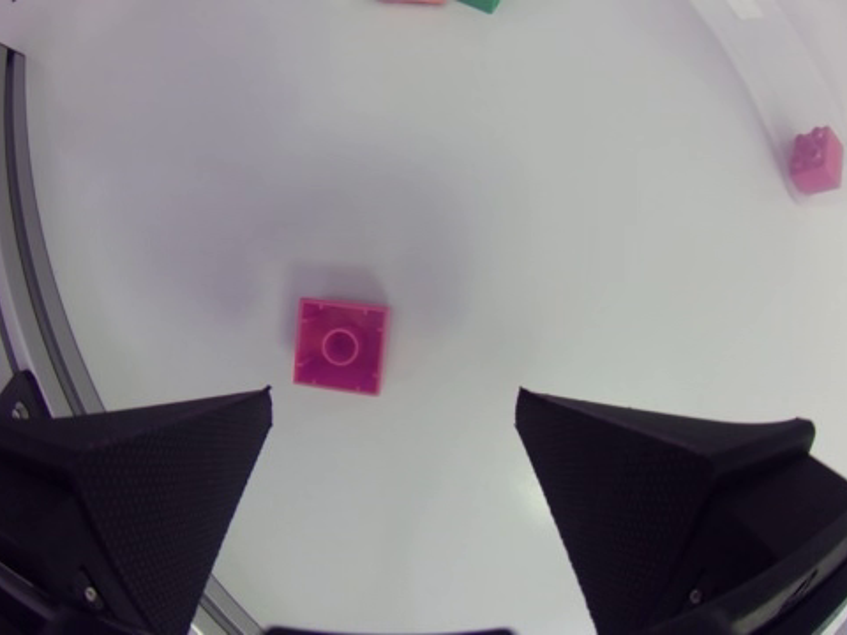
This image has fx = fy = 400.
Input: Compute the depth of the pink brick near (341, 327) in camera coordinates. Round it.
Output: Approximately 14 cm.
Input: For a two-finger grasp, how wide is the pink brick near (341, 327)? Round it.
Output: Approximately 3 cm.
